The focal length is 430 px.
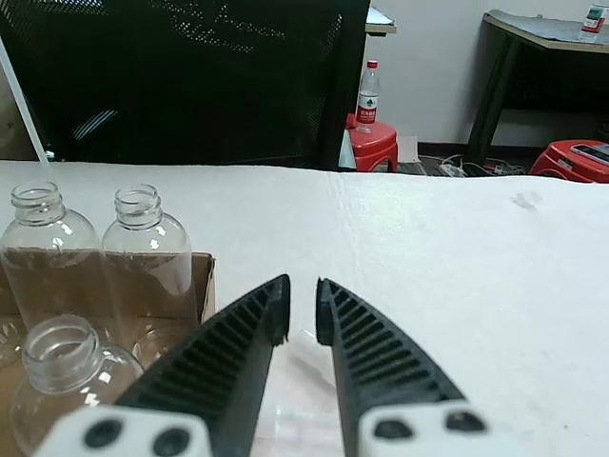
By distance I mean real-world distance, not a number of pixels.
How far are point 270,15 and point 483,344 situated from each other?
440mm

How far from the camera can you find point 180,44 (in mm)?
541

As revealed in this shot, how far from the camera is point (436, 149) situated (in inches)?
92.88

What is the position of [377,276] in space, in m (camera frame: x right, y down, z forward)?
(0.054, 0.039, 0.350)

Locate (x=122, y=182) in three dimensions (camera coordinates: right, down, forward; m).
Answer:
(-0.184, -0.045, 0.419)

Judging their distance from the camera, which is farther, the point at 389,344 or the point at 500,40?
the point at 500,40

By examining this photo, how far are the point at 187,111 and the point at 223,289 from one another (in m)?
0.380

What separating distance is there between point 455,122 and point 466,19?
1.631ft

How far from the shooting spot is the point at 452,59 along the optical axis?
82.99 inches

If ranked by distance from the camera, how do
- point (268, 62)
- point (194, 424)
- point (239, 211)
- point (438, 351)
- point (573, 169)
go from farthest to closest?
point (573, 169), point (268, 62), point (239, 211), point (438, 351), point (194, 424)

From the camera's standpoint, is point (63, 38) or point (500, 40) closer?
point (63, 38)

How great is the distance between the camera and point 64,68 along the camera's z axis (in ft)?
1.804

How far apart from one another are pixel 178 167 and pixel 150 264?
0.266 metres

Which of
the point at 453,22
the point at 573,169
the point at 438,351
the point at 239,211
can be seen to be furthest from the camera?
the point at 453,22

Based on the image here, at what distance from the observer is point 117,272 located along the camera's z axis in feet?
0.696

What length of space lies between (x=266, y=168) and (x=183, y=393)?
0.400 meters

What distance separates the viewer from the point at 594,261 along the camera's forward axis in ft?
1.312

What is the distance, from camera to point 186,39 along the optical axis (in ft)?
1.760

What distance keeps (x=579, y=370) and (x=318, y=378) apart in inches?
7.05

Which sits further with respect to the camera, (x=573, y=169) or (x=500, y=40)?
(x=500, y=40)

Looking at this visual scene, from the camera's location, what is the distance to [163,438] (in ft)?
0.240

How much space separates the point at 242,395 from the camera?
0.094 metres

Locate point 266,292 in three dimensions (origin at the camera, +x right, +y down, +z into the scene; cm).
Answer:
(-1.3, 1.9, 12.5)
